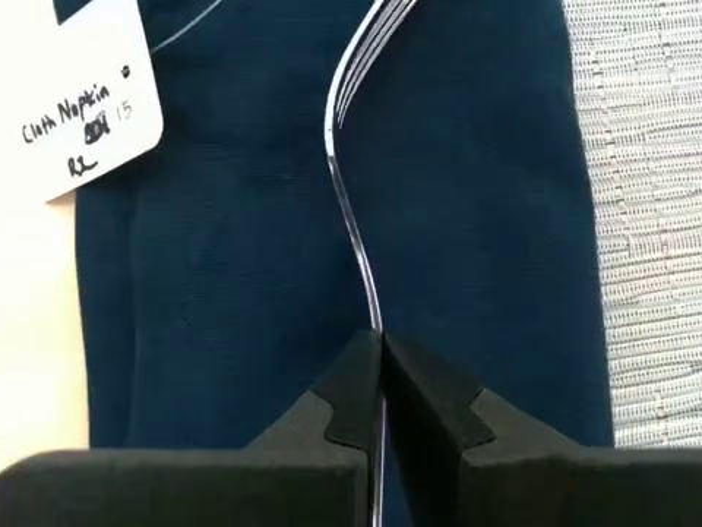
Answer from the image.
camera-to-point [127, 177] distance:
0.117 m
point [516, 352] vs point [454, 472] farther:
point [516, 352]
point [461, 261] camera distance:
0.124 m
